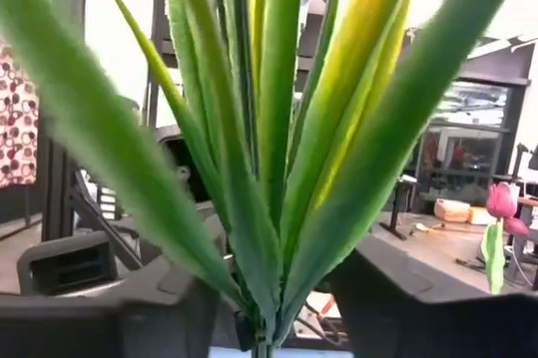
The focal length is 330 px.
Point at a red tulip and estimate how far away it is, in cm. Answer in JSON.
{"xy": [501, 203], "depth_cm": 42.0}
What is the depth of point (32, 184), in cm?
350.6
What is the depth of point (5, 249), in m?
2.721
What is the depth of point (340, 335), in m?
0.565
